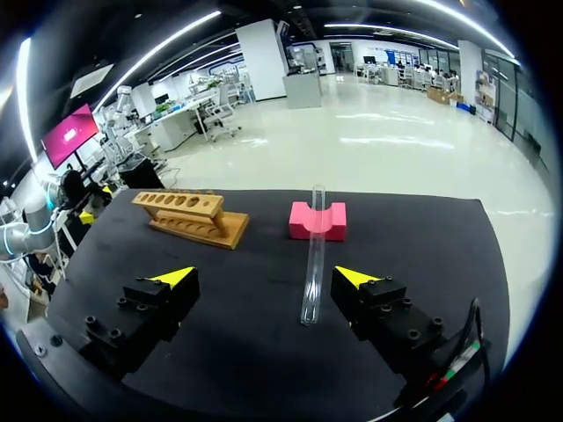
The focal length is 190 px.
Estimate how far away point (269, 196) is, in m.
0.360
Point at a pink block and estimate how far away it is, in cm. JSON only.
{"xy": [302, 217], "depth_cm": 25.6}
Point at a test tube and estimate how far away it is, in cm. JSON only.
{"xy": [315, 261], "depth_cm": 23.4}
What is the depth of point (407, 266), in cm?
19.3
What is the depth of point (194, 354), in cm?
16.6
